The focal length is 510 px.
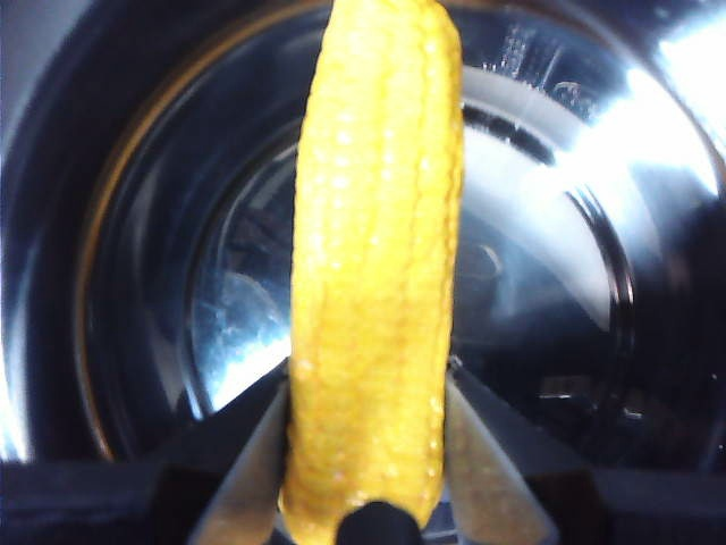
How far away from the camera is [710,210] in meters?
0.136

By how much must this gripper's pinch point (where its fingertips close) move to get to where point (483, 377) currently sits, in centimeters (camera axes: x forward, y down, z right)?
(4.1, 1.0, 3.8)

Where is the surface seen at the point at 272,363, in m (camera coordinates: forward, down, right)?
(0.184, 0.033, -0.036)

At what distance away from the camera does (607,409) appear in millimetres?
172

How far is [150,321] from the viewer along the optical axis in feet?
0.537

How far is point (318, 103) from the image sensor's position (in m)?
0.106

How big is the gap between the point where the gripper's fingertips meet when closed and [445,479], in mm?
32

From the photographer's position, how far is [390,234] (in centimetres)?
10.4

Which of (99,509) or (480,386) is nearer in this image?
(99,509)

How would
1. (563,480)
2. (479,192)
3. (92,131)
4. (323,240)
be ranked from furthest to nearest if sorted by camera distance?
(479,192), (92,131), (323,240), (563,480)

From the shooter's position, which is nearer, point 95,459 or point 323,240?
point 323,240

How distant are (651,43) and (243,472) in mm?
131

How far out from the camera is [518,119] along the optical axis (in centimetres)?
16.2

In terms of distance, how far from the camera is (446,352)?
113 millimetres

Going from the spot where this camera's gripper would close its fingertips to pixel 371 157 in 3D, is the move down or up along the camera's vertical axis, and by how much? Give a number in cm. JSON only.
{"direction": "up", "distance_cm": 4.9}

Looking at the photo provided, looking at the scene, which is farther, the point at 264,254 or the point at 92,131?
the point at 264,254

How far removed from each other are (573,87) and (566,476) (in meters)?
0.113

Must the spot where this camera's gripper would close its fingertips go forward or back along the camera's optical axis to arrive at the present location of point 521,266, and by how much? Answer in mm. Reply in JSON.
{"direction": "forward", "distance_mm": 41}

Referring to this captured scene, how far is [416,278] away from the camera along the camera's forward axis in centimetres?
10.6

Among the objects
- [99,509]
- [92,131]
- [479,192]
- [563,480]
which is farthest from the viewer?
[479,192]

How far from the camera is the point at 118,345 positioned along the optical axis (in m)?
0.157

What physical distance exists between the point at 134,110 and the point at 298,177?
2.24 inches

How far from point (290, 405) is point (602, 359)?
0.365 ft

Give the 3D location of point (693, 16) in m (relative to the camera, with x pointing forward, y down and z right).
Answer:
(0.110, -0.055, 0.070)

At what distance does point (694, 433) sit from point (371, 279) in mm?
109

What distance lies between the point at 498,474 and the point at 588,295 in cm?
10.0

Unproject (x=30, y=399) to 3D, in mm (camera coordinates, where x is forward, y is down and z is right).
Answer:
(132, 33, -88)
